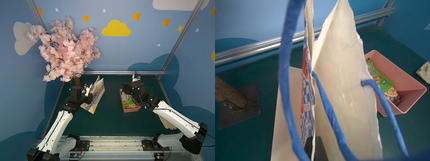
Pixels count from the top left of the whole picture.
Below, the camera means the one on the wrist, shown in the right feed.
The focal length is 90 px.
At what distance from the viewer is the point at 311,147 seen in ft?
0.226

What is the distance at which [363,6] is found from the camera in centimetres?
56.1

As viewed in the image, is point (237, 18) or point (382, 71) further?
point (382, 71)

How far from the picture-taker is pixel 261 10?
1.112ft

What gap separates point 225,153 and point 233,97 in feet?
0.519

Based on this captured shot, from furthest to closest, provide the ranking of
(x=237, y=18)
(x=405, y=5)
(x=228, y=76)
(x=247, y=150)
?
(x=405, y=5)
(x=228, y=76)
(x=237, y=18)
(x=247, y=150)

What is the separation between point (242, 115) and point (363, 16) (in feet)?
2.526

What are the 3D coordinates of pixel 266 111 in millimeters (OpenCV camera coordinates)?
(-205, 107, 311)

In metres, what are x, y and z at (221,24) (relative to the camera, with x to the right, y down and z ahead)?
(-0.358, -0.186, 0.300)

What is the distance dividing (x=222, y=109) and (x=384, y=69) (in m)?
0.666

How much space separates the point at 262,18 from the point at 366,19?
1.873ft

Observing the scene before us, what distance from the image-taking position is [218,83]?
0.213m

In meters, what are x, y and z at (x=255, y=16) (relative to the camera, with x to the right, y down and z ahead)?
(-0.261, -0.230, 0.341)

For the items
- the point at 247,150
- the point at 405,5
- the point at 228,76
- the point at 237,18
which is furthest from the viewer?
the point at 405,5

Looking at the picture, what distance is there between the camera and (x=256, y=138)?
0.265 metres

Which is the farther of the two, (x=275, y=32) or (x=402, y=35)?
(x=402, y=35)

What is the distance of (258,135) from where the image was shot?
27.1cm

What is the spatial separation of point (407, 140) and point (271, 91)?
1.715 feet

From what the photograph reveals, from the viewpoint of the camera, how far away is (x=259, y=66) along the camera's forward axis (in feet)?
1.329

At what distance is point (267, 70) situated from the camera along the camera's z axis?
39.8 centimetres

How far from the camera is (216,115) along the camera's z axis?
0.929ft

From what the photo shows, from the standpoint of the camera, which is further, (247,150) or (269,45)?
(269,45)

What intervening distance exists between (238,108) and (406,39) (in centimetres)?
93.4
